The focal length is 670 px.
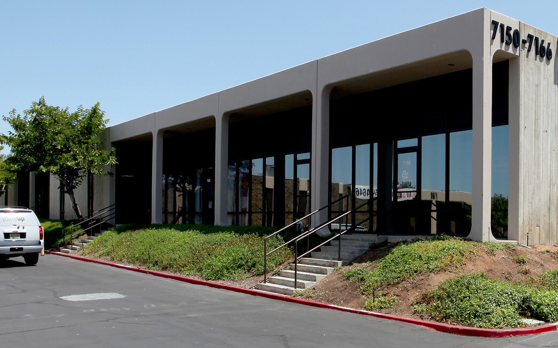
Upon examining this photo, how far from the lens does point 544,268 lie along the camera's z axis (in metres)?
13.6

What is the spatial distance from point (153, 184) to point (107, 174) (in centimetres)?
546

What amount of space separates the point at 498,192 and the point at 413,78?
4557 mm

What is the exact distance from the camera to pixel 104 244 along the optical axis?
93.8 feet

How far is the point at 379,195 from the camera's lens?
20182mm

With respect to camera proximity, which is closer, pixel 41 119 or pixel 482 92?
pixel 482 92

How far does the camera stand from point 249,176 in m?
28.8

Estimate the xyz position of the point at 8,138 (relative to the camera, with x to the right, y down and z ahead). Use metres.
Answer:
(-12.27, -1.71, 33.16)

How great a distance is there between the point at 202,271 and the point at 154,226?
33.0 feet

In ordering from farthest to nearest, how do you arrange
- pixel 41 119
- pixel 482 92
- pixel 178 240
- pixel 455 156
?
pixel 41 119
pixel 178 240
pixel 455 156
pixel 482 92

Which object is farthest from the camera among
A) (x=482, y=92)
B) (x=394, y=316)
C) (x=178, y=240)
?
(x=178, y=240)

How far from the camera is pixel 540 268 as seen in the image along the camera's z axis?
529 inches

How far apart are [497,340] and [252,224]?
18852 mm

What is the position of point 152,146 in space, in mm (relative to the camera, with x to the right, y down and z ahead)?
(-6148, -1416, 34646)

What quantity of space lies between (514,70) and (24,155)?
24482mm

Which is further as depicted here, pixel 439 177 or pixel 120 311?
pixel 439 177

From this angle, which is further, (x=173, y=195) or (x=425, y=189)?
(x=173, y=195)

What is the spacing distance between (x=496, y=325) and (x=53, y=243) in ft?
87.7

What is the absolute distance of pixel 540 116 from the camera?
615 inches

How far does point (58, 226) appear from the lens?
112 ft

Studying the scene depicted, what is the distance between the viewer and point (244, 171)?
1145 inches

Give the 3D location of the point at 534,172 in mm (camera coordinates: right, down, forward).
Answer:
(6108, -1, 15423)

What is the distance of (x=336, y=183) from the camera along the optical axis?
2149cm
